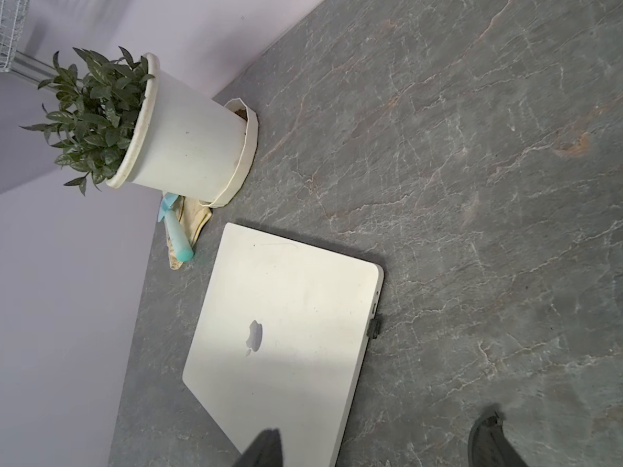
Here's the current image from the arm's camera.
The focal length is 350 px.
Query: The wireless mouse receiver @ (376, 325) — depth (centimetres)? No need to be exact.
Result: 29
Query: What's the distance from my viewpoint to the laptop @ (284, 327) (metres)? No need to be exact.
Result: 0.38
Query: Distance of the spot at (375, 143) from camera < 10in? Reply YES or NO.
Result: NO
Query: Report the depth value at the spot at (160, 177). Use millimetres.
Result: 506
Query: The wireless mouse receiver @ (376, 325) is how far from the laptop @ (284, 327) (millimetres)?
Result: 123
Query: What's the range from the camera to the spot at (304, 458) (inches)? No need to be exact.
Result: 12
